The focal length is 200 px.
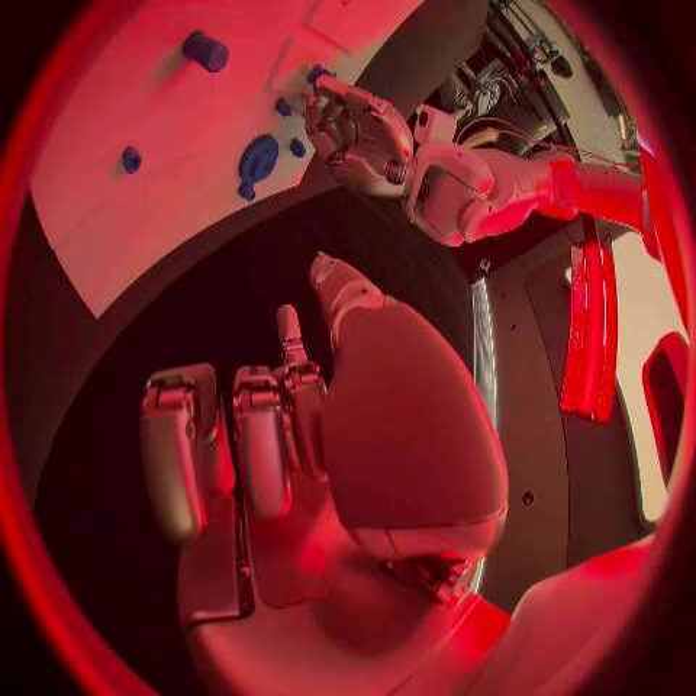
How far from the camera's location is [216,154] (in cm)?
14.4

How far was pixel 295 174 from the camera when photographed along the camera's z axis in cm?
31.1

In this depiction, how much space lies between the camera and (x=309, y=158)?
0.986ft

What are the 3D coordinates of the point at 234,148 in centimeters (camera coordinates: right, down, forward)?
(-12.3, -18.1, 15.8)

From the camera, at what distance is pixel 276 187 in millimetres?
296

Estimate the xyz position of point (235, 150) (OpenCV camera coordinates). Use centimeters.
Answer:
(-12.3, -18.3, 16.1)

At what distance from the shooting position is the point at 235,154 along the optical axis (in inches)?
6.54

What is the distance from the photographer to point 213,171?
0.521 ft

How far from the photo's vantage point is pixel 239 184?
0.214 meters

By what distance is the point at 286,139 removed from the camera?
21.5 centimetres

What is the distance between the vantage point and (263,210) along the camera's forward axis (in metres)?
0.348
